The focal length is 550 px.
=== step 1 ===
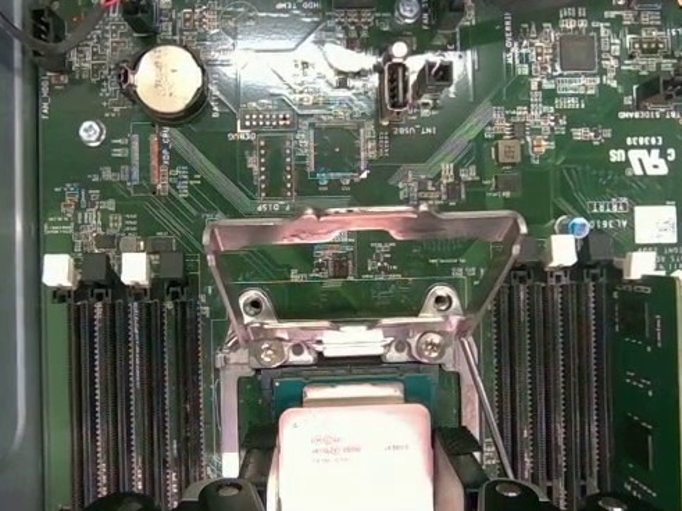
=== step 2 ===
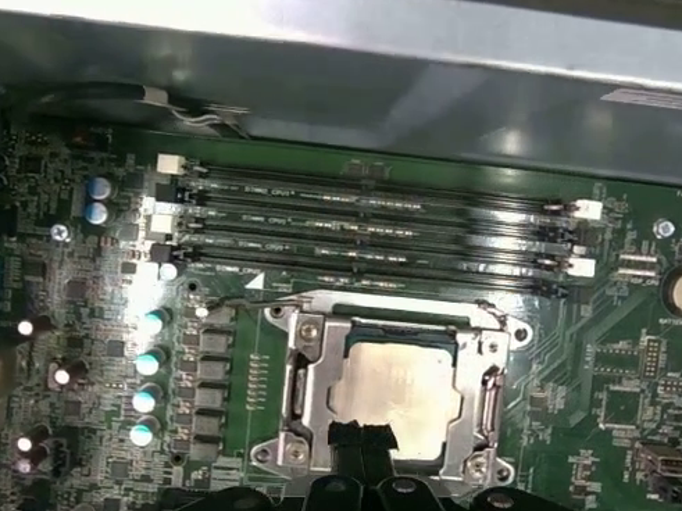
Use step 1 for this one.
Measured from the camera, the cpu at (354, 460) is 14.8 cm away.
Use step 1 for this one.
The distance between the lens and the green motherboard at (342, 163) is 16.4 cm.
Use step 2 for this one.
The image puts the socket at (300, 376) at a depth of 20.7 cm.
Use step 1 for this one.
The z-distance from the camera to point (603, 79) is 16.8 cm.
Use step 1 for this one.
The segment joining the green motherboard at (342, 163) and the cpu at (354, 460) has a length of 8.4 cm.
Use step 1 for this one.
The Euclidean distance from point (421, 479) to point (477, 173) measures 8.9 cm.
